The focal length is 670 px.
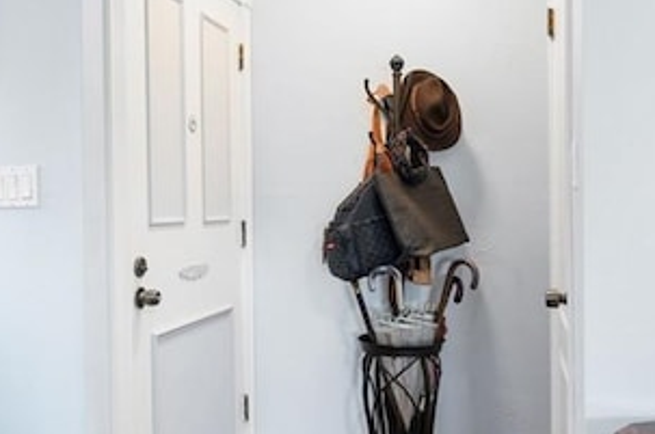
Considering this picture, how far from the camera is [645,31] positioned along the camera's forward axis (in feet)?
4.73

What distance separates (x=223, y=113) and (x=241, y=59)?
278 millimetres

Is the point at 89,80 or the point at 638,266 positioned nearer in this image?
the point at 638,266

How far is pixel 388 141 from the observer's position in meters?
2.44

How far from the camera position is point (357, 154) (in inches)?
106

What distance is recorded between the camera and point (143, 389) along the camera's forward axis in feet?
6.64

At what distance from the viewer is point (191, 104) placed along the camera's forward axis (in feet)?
7.67

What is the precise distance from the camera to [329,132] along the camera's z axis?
2.73m

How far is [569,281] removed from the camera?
1738 millimetres

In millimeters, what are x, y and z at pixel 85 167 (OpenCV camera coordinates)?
(-645, -133, 1729)

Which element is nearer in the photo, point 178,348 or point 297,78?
point 178,348

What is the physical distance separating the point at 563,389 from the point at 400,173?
872 millimetres

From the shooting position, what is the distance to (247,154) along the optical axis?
110 inches

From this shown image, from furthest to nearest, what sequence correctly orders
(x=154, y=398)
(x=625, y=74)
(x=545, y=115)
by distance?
(x=545, y=115) → (x=154, y=398) → (x=625, y=74)

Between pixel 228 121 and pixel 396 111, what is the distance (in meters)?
0.67

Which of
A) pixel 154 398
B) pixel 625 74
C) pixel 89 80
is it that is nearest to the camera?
pixel 625 74

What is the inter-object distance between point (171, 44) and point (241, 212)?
2.61 ft

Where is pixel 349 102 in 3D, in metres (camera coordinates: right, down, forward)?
(0.08, -0.47, 2.71)

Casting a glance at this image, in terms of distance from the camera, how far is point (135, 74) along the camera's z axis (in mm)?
1974

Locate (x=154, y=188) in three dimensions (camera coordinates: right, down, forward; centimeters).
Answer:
(-56, -9, 210)

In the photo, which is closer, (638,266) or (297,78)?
(638,266)

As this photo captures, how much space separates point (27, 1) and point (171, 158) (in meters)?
0.66

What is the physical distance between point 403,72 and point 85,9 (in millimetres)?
1312
